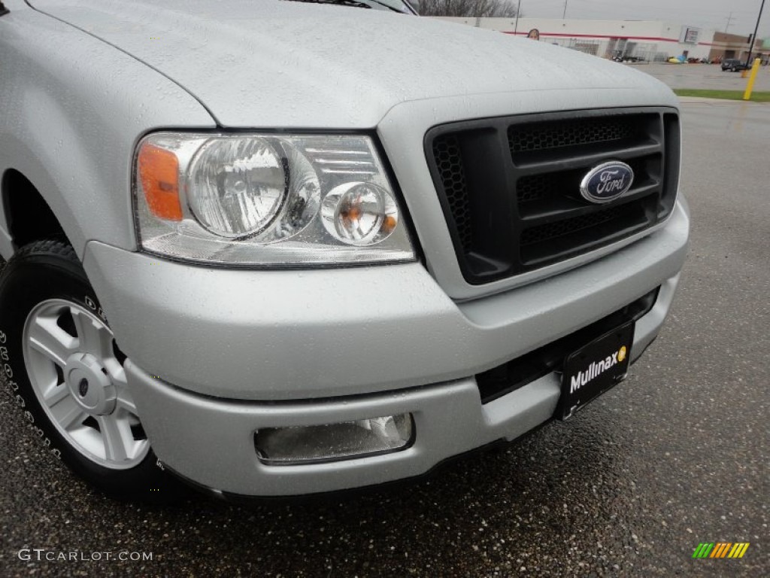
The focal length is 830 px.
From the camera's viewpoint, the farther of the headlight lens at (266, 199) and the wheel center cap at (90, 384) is the wheel center cap.
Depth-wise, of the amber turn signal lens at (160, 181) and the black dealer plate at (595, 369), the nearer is the amber turn signal lens.
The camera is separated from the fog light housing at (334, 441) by 145.9cm.
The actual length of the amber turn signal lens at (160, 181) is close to 12.6cm.
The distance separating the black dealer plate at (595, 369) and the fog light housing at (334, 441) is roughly 60.6cm.
